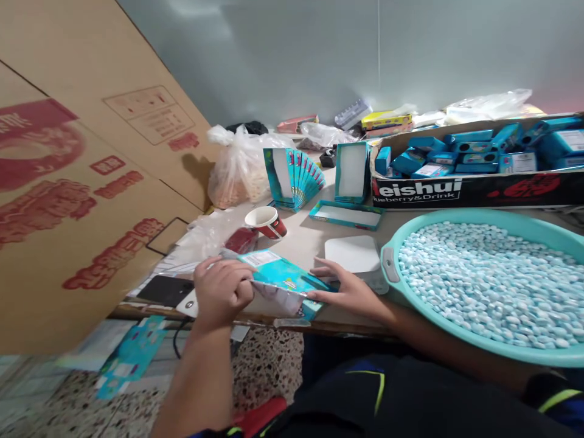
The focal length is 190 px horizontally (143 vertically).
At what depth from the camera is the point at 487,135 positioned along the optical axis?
1.482ft

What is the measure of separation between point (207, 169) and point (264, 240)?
49.1 centimetres

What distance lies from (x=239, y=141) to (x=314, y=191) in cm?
34.3

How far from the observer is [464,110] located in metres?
0.728

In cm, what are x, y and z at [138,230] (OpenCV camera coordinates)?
(-44.3, 4.3, 65.2)

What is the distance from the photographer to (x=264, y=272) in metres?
0.388

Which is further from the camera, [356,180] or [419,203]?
[356,180]

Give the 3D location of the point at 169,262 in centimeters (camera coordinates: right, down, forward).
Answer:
(-38.1, 18.4, 69.1)

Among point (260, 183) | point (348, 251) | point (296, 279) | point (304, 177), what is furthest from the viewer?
point (260, 183)

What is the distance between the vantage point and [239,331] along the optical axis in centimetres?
116.1

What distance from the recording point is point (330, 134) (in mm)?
860

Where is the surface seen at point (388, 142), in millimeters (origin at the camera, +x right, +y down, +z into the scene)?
(317, -335, 592)

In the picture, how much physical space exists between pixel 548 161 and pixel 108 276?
1.228m

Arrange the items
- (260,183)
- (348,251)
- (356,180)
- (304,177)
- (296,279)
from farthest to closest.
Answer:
(260,183) > (304,177) > (356,180) > (348,251) > (296,279)

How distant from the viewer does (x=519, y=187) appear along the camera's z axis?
0.319m

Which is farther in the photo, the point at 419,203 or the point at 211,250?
the point at 211,250

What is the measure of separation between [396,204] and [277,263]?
36.9 centimetres

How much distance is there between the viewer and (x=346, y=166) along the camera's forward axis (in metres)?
0.583

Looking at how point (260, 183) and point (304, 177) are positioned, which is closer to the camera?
point (304, 177)

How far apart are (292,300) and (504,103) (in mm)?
1196

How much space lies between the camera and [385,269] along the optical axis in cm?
32.0

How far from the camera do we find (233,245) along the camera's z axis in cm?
56.4

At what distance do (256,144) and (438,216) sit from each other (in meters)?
0.682
